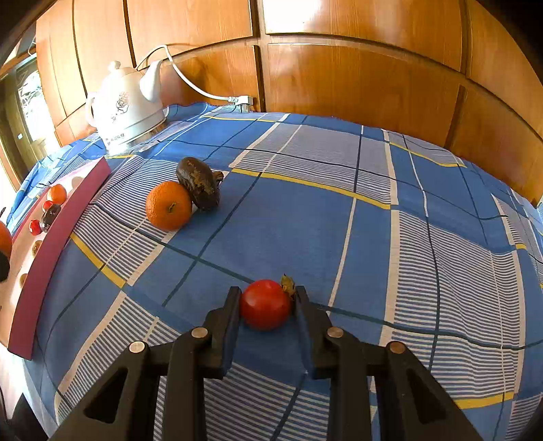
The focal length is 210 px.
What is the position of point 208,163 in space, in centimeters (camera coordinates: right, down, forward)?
(-7.3, -6.8, 23.2)

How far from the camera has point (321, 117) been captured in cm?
33.0

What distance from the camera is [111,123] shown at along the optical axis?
0.274m

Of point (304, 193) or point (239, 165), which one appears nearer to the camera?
point (304, 193)

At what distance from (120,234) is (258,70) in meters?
0.378

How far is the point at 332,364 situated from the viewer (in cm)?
6.0

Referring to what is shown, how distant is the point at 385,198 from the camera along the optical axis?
0.179 m

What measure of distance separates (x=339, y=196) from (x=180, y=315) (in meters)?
0.158

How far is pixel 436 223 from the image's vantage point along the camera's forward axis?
0.155 m

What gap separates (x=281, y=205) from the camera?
0.175 metres

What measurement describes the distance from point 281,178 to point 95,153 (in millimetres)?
471

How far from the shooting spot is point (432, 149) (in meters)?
0.269

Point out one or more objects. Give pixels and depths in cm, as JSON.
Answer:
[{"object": "red tomato", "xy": [266, 304], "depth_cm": 9.7}]

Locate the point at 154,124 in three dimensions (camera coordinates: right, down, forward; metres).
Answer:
(-0.230, -0.196, 0.338)

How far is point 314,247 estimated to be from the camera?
5.65 inches

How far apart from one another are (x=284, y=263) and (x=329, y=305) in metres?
0.040

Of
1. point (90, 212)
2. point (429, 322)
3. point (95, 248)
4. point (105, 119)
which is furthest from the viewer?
point (105, 119)
